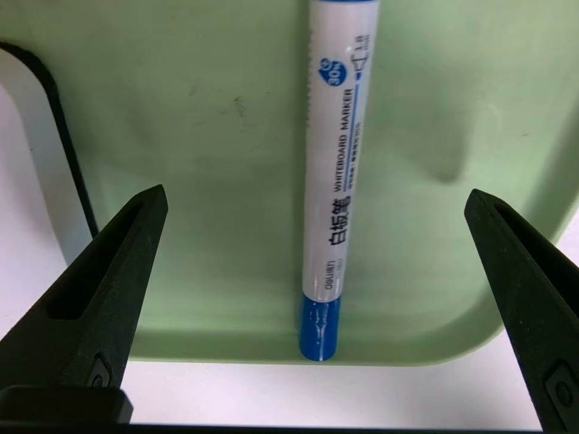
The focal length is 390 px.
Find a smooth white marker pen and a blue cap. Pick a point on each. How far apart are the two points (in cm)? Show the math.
Smooth white marker pen: pixel (343, 18), depth ≈ 8.9 cm
Blue cap: pixel (319, 318), depth ≈ 15.3 cm
Difference in the image plane ≈ 8.4 cm
Depth difference = 15.3 - 8.9 = 6.4 cm
Total distance = √(difference in the image plane² + depth difference²) = √(8.4² + 6.4²) = 10.6 cm
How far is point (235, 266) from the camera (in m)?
0.156
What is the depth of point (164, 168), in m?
0.130
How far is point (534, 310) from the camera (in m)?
0.083
